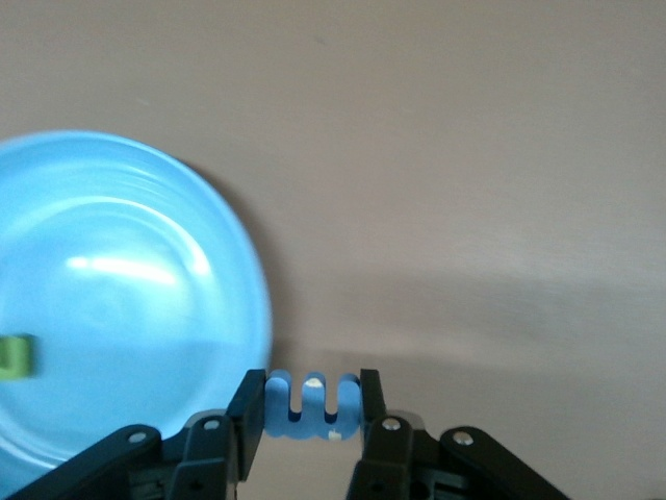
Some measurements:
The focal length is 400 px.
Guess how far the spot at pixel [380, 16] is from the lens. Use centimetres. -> 23.8 cm
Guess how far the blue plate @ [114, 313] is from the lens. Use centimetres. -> 22.2 cm
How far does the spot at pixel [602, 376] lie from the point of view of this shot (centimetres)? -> 22.9 cm
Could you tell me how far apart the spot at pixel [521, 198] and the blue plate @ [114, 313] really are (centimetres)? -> 23.9 cm
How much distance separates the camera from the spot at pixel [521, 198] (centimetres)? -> 23.3 cm
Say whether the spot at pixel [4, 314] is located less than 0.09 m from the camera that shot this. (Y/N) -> N
